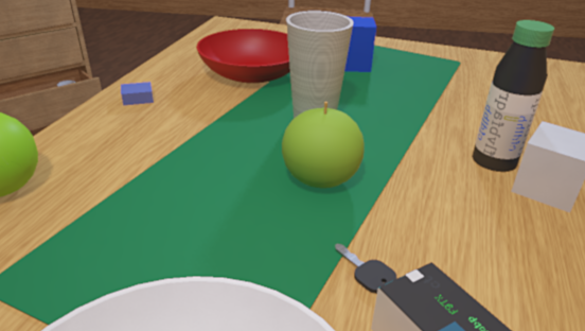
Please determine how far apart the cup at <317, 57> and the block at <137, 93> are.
approx 21.5cm
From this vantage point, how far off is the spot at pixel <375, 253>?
Maybe 36.8cm.
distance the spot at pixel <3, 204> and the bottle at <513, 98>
That's roughly 43.7cm.
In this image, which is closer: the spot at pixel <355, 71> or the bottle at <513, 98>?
Looks like the bottle at <513, 98>.
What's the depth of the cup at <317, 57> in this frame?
It's 47.8cm away.
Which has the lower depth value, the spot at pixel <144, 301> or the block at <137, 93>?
That's the spot at pixel <144, 301>.
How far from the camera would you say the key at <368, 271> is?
Around 34.5cm.
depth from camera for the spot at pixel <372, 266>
Roughly 34.9cm.
